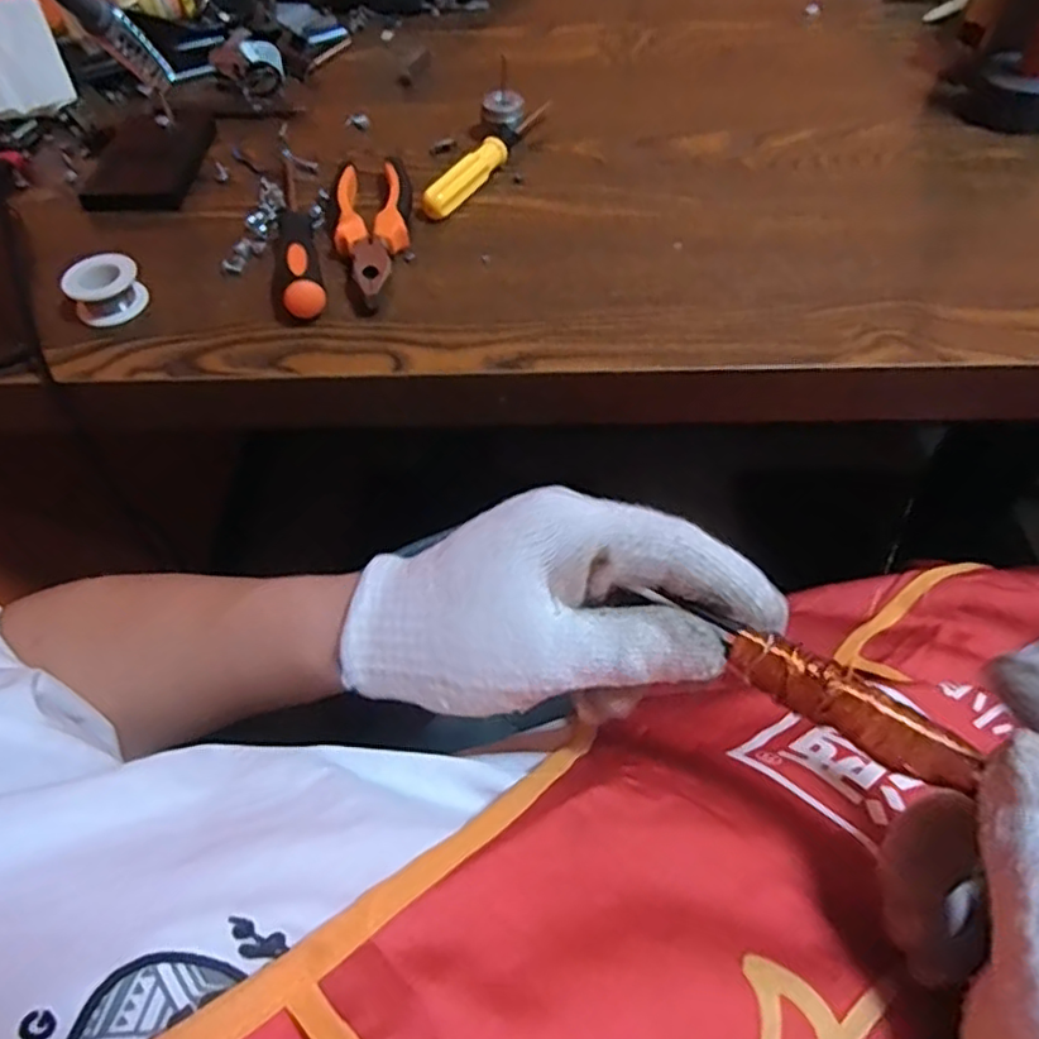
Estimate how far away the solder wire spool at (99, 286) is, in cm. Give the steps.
Edges: (64, 297), (138, 265)
Actual size across the view ≈ 5.0 cm
Apparent size = sqrt((138 - 64)^2 + (297 - 265)^2) = 81 px
Focal length ≈ 740 px
Distance from the camera = focal length * actual size / apparent size = 740 * 5.0 / 81 = 45.7 cm
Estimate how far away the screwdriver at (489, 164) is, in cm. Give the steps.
Edges: (426, 219), (548, 103)
Actual size across the view ≈ 12.0 cm
Apparent size = sqrt((548 - 426)^2 + (219 - 103)^2) = 168 px
Distance from the camera = focal length * actual size / apparent size = 740 * 12.0 / 168 = 52.9 cm
